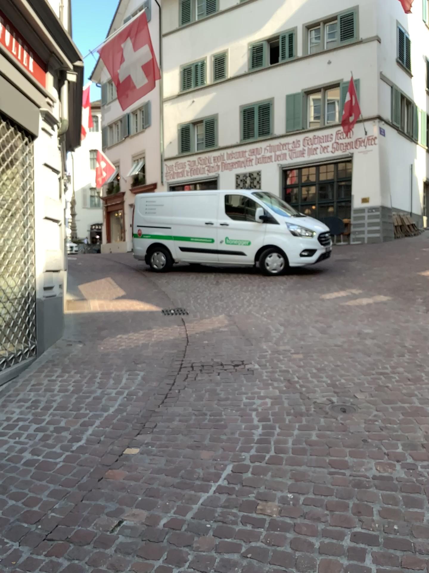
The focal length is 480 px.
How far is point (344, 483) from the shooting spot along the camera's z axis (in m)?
2.37

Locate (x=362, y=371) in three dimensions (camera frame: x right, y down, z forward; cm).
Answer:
(121, 72, 397)

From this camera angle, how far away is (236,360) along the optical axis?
14.7 feet

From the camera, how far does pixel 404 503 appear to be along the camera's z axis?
2.18m

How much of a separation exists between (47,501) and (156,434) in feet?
2.63

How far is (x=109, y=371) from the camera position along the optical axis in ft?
13.9

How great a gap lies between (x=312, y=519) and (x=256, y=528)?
253 millimetres

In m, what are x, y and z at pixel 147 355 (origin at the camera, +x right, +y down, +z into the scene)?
(-0.66, 0.69, 4.70)

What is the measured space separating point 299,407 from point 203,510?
1.26 metres

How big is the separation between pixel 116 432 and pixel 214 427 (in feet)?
2.10

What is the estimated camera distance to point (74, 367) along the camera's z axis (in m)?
4.34

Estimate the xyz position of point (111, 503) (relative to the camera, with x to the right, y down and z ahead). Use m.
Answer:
(-0.51, 1.08, 2.37)

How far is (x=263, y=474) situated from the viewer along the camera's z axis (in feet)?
8.22

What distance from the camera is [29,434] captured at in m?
3.10

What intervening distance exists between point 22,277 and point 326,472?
332 centimetres

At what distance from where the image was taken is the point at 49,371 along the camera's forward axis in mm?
4203

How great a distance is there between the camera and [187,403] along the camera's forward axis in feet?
11.6
